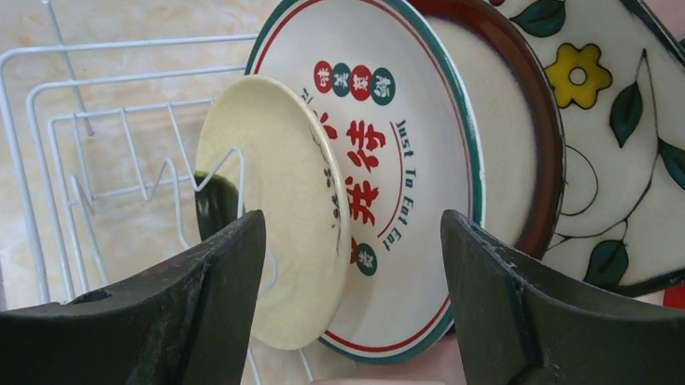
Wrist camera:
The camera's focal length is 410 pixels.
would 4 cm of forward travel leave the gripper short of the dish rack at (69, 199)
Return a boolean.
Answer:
True
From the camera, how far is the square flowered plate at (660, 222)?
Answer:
17.7 cm.
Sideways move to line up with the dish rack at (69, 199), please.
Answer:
Left by 19.0 cm.
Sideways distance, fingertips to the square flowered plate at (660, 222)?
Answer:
Right by 13.5 cm.
